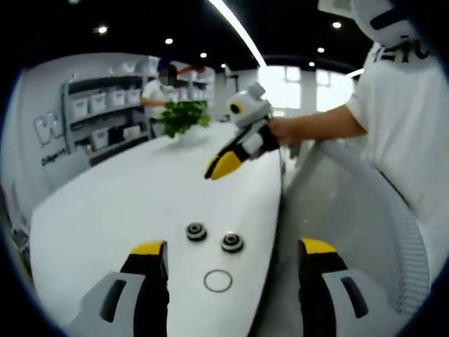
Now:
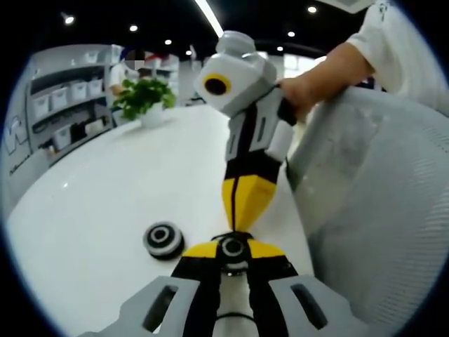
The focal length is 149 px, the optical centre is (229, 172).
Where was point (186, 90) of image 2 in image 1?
[221, 105]
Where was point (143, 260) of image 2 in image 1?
[182, 240]
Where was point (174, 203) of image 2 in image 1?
[204, 211]
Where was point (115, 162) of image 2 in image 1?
[160, 176]
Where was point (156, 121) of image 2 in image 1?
[193, 140]
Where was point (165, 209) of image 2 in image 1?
[198, 214]
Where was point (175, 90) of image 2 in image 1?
[210, 103]
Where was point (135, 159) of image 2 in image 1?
[177, 176]
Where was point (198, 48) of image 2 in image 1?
[232, 62]
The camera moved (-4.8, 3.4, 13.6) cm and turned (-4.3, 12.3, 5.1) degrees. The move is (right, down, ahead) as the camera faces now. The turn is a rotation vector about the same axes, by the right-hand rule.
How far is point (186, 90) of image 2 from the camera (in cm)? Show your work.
In image 1: (221, 105)
Lens distortion: too large to triangulate
Estimated depth ≈ 425.7 cm
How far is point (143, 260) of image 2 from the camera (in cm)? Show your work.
In image 1: (182, 240)
Lens distortion: too large to triangulate
Estimated depth ≈ 11.8 cm
